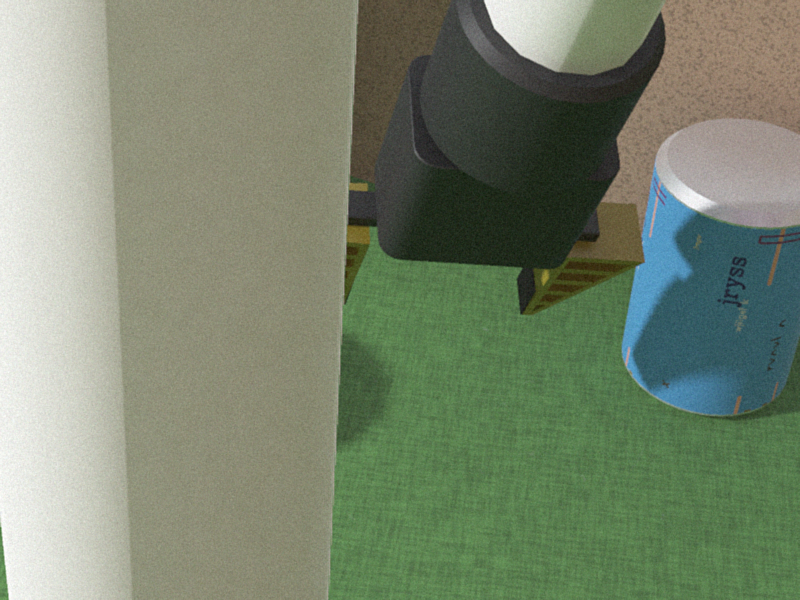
estimated depth of the can at <718, 269>: 55.9 centimeters.
estimated depth of the point at <66, 465>: 17.7 centimeters.
estimated depth of the point at <25, 326>: 16.9 centimeters.
estimated depth of the point at <174, 329>: 16.5 centimeters.
estimated depth of the point at <760, 165>: 56.7 centimeters.
estimated depth of the point at <175, 467>: 17.5 centimeters.
the point at <765, 378> observed depth: 59.9 centimeters.
camera depth of the point at <139, 222>: 15.7 centimeters.
